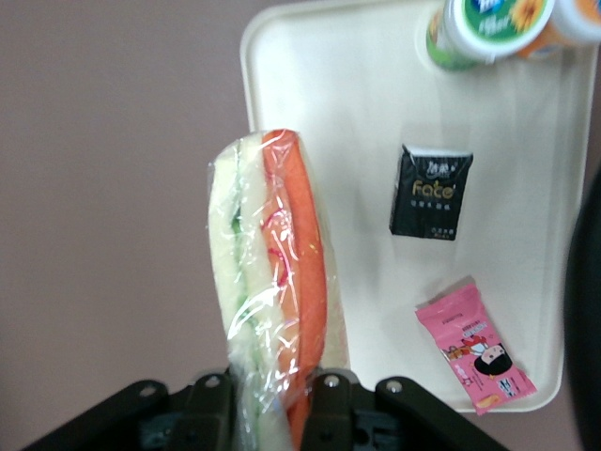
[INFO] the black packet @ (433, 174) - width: 5.3cm
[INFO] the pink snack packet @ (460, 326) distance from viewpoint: 30.7cm
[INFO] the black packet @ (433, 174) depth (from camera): 28.2cm
